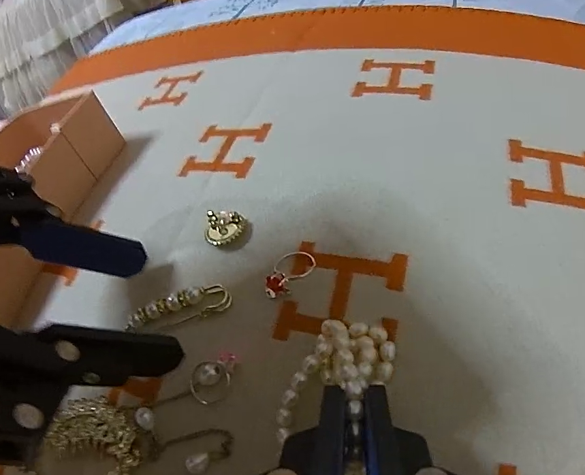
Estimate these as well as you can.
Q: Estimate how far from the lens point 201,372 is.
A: About 15.3cm.
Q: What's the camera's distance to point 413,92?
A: About 22.2cm.
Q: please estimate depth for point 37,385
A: About 9.6cm.
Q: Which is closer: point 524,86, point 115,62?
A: Point 524,86.
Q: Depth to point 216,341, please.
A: About 16.0cm.
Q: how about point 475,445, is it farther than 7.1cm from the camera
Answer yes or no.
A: Yes.
